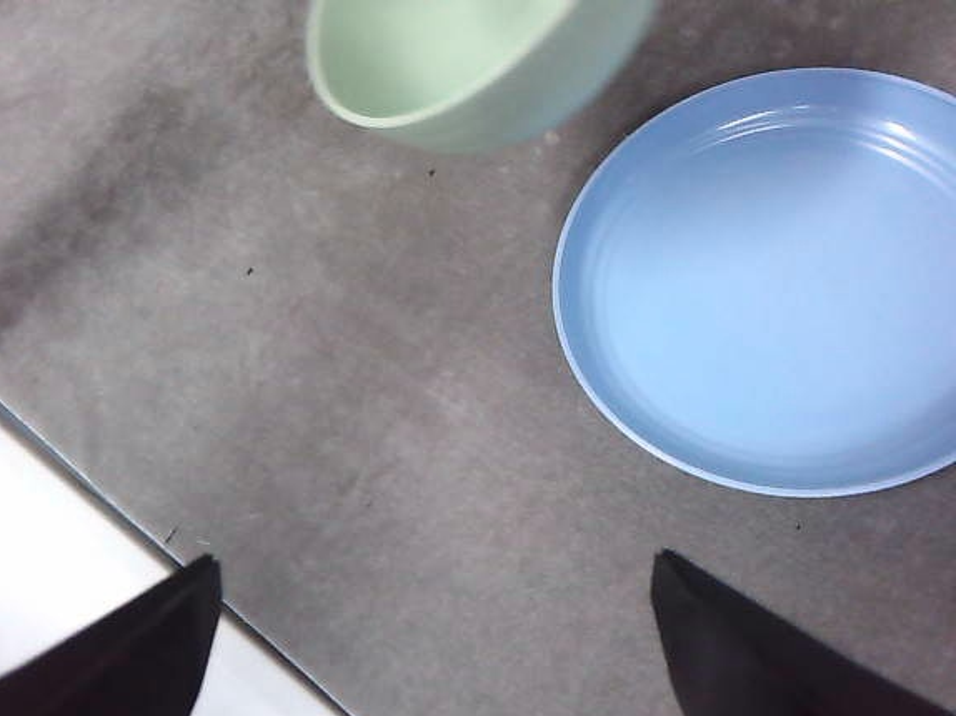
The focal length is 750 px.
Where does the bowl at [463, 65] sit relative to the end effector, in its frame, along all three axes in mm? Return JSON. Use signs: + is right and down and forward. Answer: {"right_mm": 13, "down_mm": -89, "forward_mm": 280}
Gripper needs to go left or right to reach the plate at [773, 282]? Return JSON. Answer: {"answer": "right"}
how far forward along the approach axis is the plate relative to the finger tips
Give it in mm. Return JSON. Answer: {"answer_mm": 235}
